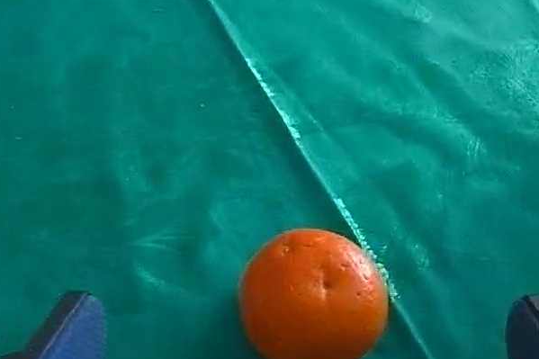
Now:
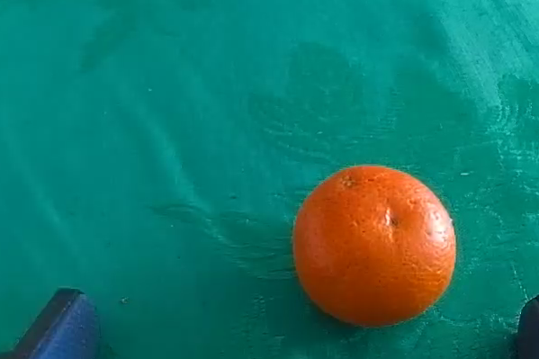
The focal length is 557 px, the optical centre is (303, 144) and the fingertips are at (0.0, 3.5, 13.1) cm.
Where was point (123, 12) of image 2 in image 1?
out of view
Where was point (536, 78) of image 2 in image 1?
[104, 55]
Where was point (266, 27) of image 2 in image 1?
out of view
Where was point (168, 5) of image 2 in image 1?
out of view
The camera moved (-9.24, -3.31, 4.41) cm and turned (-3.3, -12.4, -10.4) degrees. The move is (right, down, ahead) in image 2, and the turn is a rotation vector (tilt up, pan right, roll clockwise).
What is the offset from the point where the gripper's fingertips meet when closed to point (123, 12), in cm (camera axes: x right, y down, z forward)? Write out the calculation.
In image 1: out of view, so can't triangulate
Estimated depth ≈ 17.6 cm
Right of the camera ≈ -6.0 cm
Down from the camera ≈ -4.4 cm
Offset = (right, down, depth) - fingertips = (-6.0, -4.4, 17.6) - (0.0, 3.5, 13.1) = (-6.0, -7.9, 4.5) cm
Between the fingers? no
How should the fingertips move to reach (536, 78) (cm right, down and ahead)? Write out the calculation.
In image 1: (104, 55)
Lens distortion: too large to triangulate
Estimated depth ≈ 15.7 cm
Right of the camera ≈ 7.1 cm
Down from the camera ≈ -2.0 cm
Offset = (right, down, depth) - fingertips = (7.1, -2.0, 15.7) - (0.0, 3.5, 13.1) = (7.1, -5.5, 2.6) cm
Between the fingers? no
